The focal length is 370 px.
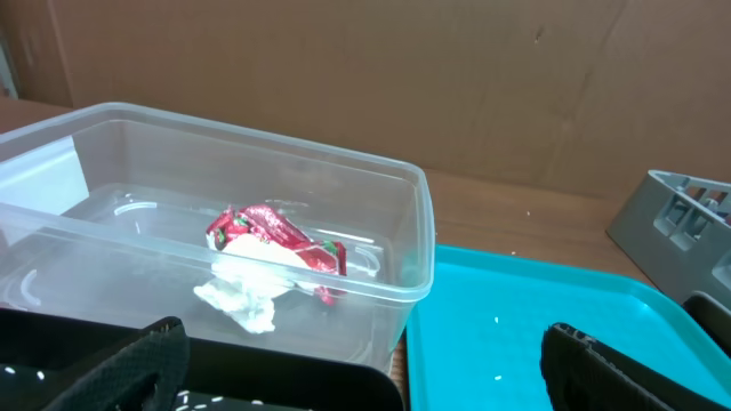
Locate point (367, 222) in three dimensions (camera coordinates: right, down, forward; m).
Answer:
(0.000, 0.016, 0.386)

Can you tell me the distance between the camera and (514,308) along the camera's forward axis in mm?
361

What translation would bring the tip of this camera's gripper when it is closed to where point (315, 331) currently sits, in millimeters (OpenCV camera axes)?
(-31, 44, 135)

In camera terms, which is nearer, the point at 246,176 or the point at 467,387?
the point at 467,387

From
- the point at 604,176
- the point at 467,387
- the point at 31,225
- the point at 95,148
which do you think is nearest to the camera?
the point at 31,225

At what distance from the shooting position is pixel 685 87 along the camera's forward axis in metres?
0.56

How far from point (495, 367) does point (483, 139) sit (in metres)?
0.40

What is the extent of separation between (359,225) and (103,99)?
491mm

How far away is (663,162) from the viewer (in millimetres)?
622

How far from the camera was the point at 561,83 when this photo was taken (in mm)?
554

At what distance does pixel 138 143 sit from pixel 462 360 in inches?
14.21

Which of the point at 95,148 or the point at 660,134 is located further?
the point at 660,134

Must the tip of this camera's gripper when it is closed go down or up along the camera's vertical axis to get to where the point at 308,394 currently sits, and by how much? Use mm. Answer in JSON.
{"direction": "down", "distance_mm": 87}

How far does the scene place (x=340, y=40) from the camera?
1.731ft

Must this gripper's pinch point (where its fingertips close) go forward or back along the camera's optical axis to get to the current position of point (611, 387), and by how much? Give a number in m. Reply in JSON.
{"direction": "back", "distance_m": 0.025}

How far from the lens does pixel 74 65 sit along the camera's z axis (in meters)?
0.56

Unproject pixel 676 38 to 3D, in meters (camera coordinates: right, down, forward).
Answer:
(0.440, -0.239, 0.521)

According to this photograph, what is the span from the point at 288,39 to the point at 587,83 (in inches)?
17.68

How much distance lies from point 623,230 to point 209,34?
0.65 m

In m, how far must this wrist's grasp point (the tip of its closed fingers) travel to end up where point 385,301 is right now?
0.11

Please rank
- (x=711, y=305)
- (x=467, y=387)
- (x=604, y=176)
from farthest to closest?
1. (x=604, y=176)
2. (x=711, y=305)
3. (x=467, y=387)

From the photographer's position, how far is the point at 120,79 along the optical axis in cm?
56.6

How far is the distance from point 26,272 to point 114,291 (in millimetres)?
56

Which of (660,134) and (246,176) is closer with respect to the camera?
(246,176)

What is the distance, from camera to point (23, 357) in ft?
0.75

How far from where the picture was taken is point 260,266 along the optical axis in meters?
0.20

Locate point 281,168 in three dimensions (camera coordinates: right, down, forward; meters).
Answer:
(-0.084, -0.038, 0.366)
